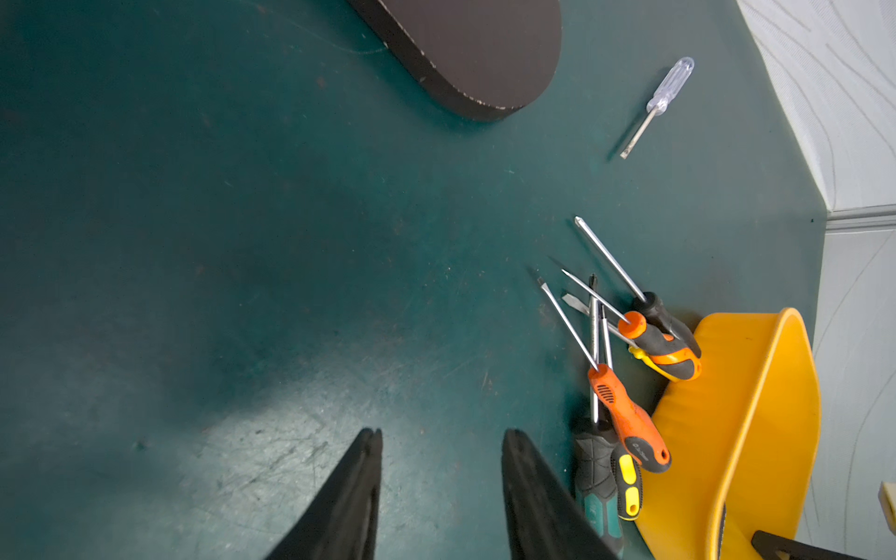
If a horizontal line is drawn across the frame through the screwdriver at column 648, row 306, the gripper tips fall below it.
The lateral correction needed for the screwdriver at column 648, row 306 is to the right.
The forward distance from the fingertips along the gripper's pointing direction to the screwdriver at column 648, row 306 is 151 millimetres.
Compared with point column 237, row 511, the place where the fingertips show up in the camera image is higher.
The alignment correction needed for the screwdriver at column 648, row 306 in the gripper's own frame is 165 millimetres to the right and 48 millimetres down.
